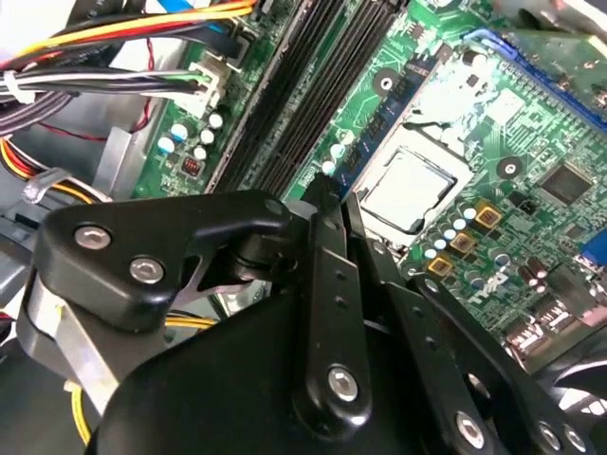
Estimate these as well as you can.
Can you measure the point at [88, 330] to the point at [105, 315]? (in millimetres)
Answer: Looks like 4 millimetres.
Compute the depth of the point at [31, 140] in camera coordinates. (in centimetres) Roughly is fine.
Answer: I'd estimate 20 centimetres.
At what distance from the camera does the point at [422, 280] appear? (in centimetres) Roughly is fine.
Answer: Depth: 13 centimetres.
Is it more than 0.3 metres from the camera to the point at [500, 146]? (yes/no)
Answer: No.
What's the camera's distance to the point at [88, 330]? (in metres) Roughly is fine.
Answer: About 0.07 metres from the camera.
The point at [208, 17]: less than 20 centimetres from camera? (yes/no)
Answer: Yes.
